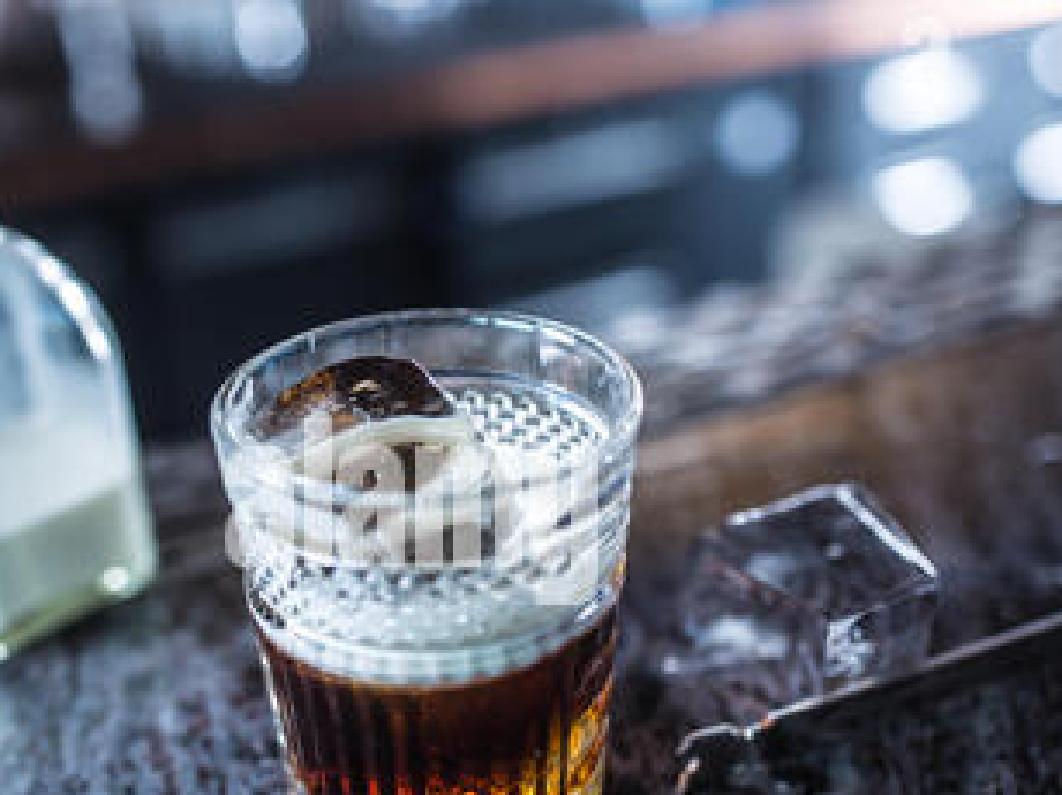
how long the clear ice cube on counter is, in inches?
~2.6 in.
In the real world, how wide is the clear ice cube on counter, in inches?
~1.8 in.
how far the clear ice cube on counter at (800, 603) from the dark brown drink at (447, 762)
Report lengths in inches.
~3.9 in.
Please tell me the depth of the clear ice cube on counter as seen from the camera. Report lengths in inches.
~17.5 in.
